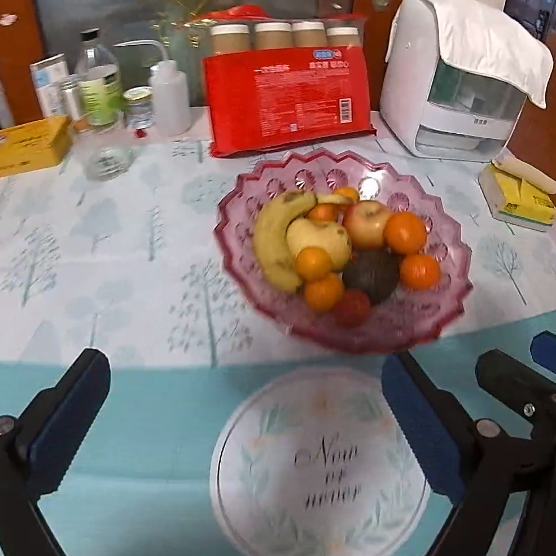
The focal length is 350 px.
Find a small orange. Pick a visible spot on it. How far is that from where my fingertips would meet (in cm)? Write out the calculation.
Where the fingertips would meet: pixel (240, 348), depth ~ 13.1 cm
Small orange: pixel (320, 294), depth ~ 32.2 cm
Forward = object depth - fingertip depth = 32.2 - 13.1 = 19.1 cm
Right of the fingertips ~ 7.5 cm
Down from the fingertips ~ 0.0 cm
Straight-line distance = sqrt(forward**2 + right**2 + down**2) = sqrt(19.1**2 + 7.5**2 + 0.0**2) = 20.5 cm
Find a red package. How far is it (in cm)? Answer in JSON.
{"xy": [273, 97], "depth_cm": 46.7}
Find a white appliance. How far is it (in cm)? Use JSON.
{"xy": [462, 60], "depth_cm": 36.3}
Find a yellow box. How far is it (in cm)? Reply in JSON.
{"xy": [38, 144], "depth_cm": 48.7}
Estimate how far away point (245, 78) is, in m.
0.441
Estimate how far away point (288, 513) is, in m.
0.232
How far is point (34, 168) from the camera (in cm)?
51.4
